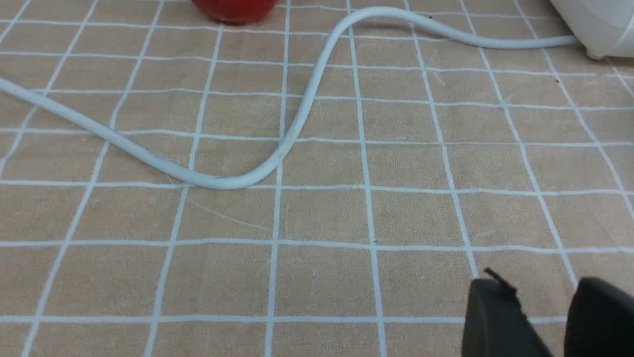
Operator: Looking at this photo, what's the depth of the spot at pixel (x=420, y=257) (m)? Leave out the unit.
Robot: 0.254
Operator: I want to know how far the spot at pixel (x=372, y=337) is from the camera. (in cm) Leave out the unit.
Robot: 22.2
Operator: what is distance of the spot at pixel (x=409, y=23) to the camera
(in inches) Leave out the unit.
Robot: 16.3
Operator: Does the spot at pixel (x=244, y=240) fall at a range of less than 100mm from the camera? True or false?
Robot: False.
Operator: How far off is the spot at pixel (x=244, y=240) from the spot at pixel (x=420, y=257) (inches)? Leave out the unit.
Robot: 3.3
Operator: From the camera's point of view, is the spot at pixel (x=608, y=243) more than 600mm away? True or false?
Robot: False.
